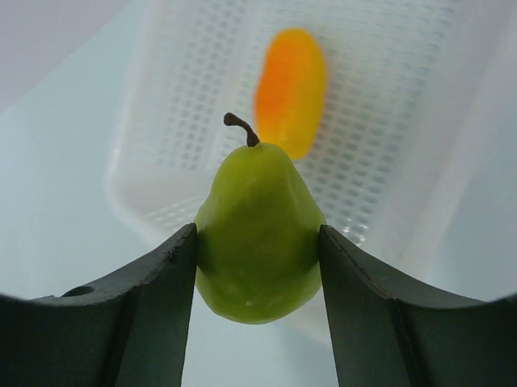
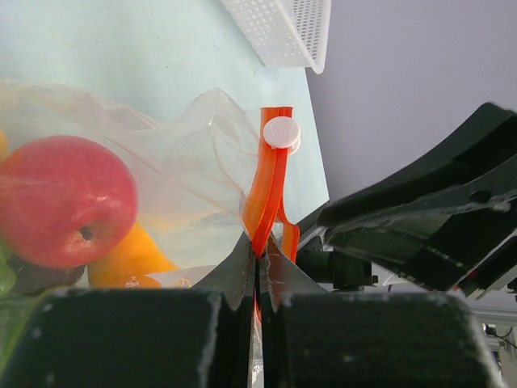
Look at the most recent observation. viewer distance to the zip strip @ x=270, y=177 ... 12.0 cm
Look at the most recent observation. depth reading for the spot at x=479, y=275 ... 18.0 cm
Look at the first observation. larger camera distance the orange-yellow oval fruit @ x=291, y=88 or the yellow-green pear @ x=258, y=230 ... the orange-yellow oval fruit
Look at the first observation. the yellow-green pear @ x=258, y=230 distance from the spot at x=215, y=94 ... 24.9 cm
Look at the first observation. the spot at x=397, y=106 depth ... 27.9 cm
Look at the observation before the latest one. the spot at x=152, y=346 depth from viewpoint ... 8.3 cm
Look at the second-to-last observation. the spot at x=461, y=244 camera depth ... 26.7 cm
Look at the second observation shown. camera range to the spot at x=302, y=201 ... 67.5 cm
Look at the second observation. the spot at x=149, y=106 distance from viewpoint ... 35.3 cm
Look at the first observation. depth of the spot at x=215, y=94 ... 34.2 cm
